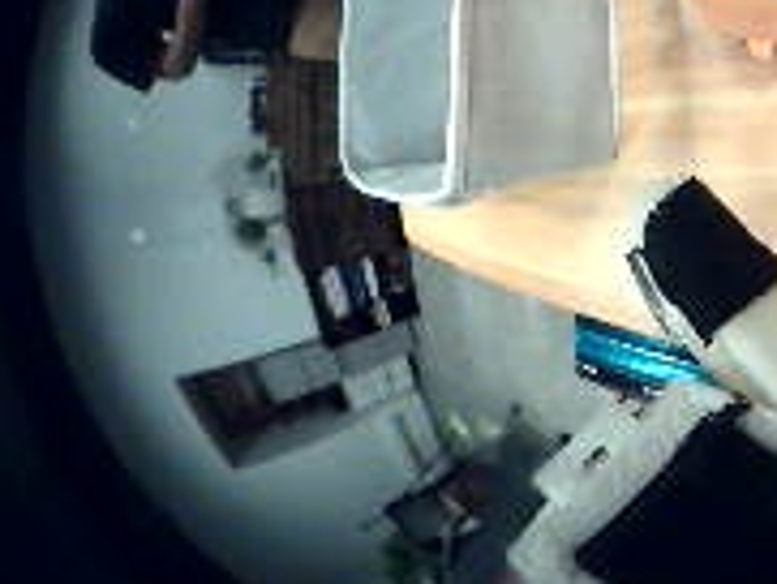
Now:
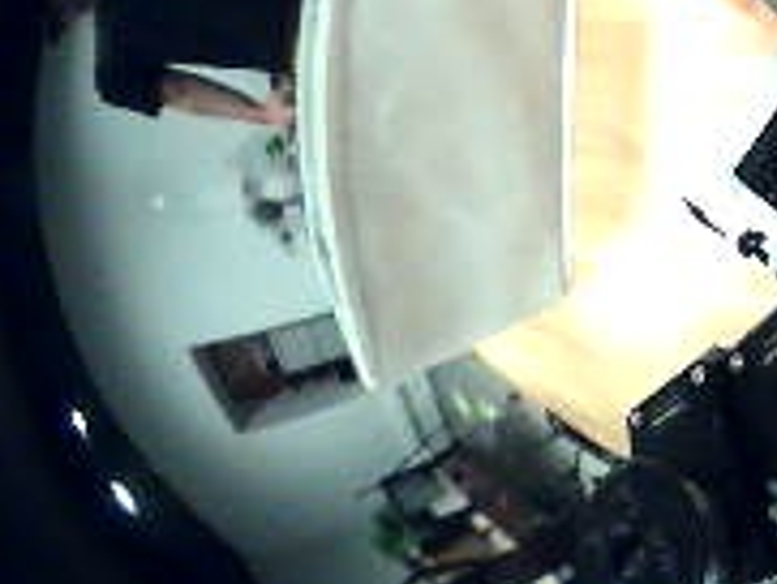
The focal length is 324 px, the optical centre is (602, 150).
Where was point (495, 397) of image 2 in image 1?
[497, 415]
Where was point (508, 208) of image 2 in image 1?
[577, 46]
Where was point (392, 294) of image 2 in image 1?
[492, 76]
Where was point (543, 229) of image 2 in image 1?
[599, 79]
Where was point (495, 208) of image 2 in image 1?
[568, 41]
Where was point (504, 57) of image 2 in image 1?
out of view
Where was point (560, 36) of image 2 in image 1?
out of view
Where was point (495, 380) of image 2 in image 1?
[495, 394]
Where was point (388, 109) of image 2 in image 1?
out of view
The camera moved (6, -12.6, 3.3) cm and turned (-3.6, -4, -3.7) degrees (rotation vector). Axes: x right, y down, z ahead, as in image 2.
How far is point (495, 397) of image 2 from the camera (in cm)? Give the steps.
In image 1: (497, 415)
Lens distortion: too large to triangulate
Depth by eye ≈ 195.8 cm
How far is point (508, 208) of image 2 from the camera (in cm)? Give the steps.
In image 1: (577, 46)
Lens distortion: small
With the camera's turn undone = (577, 46) rotated by (3.6, 4, 3.7) degrees = (607, 23)
Disparity in y = 23 - 208 = -185 px
Pixels from centre = 23 - 150 = -127 px
Depth = (focal length × move down - pixels from centre × move ahead) / disparity = (324 × (-12.6) - (-127) × 3.3) / (-185) = (-4082.4 - (-419.1)) / (-185) = -3663.3 / (-185) = 19.8 cm
